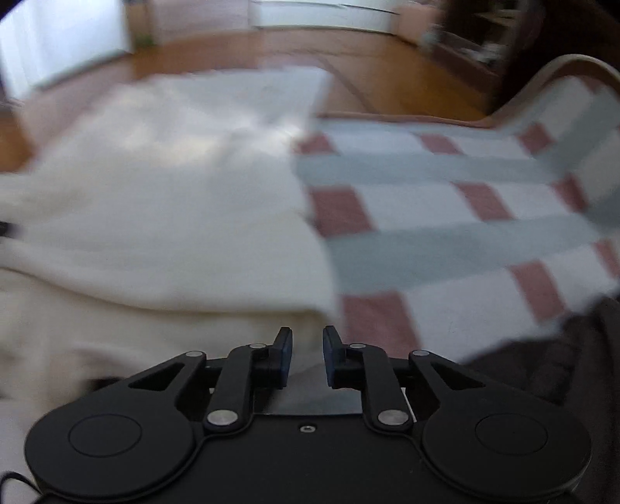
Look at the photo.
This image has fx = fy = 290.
Estimate the depth separation of the rug @ (445, 209) relative to the spot at pixel (166, 240).
Options: 11 in | 7 in | 4 in | 5 in
Answer: 4 in
please estimate depth for the spot at pixel (251, 123)
Options: 65 in | 6 in | 14 in | 30 in
Answer: 14 in
Work out which of the spot at pixel (348, 113) and the spot at pixel (239, 251) is closer to the camera.
Options: the spot at pixel (348, 113) | the spot at pixel (239, 251)
Answer: the spot at pixel (239, 251)
Give the depth of the spot at pixel (431, 386) relative to the camera.
Options: 1 in | 3 in
Answer: 3 in
I want to know how far the spot at pixel (371, 29) is from the camera.
Options: 39 in | 73 in | 138 in | 21 in
Answer: 39 in
Find the real distance, not the image one, between the spot at pixel (251, 123) and the rug @ (445, 209).
Options: 43 in | 22 in | 11 in
Answer: 11 in
What is the distance between the spot at pixel (348, 113) and the spot at pixel (431, 386), measured point to point?
Options: 10 in | 18 in
Answer: 18 in
